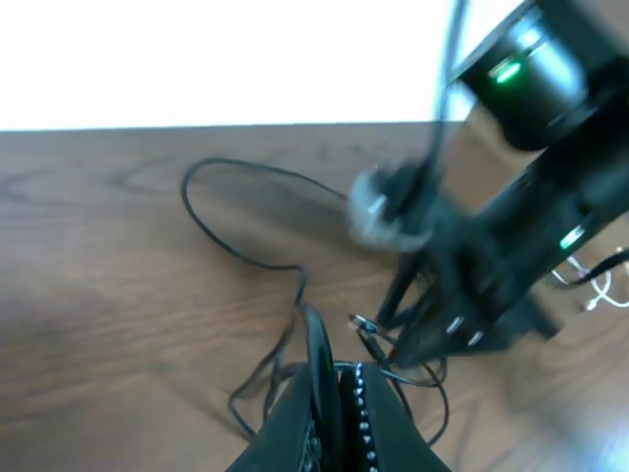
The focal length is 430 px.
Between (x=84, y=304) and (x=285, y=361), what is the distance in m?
0.199

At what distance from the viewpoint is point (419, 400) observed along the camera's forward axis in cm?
47.2

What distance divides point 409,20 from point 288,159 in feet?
1.091

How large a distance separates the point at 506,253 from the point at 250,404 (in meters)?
0.278

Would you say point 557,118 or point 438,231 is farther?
point 438,231

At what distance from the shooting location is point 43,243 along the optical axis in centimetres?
43.6

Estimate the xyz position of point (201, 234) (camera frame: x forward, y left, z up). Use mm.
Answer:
(521, 136, 2)

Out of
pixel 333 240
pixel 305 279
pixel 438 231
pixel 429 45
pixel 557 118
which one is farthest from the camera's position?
pixel 429 45

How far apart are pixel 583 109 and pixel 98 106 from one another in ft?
1.808

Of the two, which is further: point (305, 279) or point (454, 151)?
point (454, 151)

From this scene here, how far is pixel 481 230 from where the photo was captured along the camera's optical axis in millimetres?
245

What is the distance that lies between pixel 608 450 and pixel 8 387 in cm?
66.5

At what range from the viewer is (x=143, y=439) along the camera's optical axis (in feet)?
1.146

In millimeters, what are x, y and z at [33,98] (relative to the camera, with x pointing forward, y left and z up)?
(509, 326, 159)

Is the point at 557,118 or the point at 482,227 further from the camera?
the point at 482,227

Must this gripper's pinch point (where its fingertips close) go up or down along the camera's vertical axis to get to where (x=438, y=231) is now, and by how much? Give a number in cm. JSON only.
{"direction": "up", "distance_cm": 3.6}

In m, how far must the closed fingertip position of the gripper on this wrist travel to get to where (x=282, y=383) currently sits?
0.353

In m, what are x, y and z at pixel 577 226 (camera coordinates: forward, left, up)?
(0.225, -0.144, 0.005)

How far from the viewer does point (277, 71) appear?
2.195 feet

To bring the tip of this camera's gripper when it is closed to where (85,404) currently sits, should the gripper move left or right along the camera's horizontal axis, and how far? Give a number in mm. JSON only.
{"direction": "left", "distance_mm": 189}

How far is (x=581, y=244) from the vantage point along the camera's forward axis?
232 millimetres

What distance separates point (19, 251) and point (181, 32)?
1.045 feet

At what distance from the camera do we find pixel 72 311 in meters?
0.401

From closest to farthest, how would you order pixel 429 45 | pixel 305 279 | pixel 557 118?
1. pixel 557 118
2. pixel 305 279
3. pixel 429 45

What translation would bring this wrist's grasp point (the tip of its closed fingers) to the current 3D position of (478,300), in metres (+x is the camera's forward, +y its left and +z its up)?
(0.137, -0.087, -0.002)

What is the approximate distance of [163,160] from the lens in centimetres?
58.4

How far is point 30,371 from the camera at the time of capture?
13.93 inches
